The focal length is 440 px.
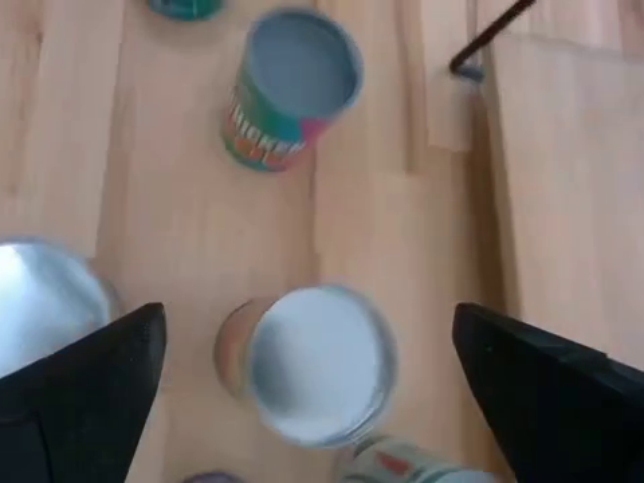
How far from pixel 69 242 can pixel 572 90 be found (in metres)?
0.37

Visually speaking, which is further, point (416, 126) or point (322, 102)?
point (416, 126)

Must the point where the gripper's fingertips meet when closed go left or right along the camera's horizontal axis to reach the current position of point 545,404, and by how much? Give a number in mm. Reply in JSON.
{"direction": "right", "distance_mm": 40}

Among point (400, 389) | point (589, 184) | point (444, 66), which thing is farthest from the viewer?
point (444, 66)

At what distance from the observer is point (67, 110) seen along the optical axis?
0.824 ft

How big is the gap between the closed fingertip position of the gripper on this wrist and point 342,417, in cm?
9.2

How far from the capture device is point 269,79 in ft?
0.72

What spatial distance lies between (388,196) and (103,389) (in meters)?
0.27

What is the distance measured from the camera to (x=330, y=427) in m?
0.18

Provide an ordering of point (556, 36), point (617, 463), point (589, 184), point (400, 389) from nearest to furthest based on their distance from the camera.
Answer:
1. point (617, 463)
2. point (400, 389)
3. point (589, 184)
4. point (556, 36)

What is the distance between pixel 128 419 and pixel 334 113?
0.18 meters

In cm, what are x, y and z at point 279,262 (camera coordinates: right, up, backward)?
(-2.8, -1.4, -28.5)

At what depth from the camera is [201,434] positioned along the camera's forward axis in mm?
248

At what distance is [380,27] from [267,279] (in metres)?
0.22

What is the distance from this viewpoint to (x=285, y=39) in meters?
0.23

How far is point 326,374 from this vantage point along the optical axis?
0.601 feet

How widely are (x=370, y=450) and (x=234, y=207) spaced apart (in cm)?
16.9

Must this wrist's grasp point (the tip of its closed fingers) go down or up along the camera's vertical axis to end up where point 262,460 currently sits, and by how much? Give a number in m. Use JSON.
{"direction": "down", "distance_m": 0.113}

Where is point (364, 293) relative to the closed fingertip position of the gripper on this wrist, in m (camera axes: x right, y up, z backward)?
(0.029, -0.016, -0.194)

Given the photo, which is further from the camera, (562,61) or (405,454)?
(562,61)

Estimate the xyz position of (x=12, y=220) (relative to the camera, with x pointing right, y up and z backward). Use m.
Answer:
(-0.176, 0.012, -0.229)

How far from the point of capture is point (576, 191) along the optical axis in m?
0.33

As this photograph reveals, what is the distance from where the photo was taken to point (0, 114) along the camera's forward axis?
9.31 inches

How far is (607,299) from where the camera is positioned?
1.055 ft

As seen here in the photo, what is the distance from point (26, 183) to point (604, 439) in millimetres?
278

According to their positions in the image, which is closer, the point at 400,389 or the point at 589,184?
the point at 400,389

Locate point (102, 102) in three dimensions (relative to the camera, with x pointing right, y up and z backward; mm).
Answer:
(-138, 87, -260)
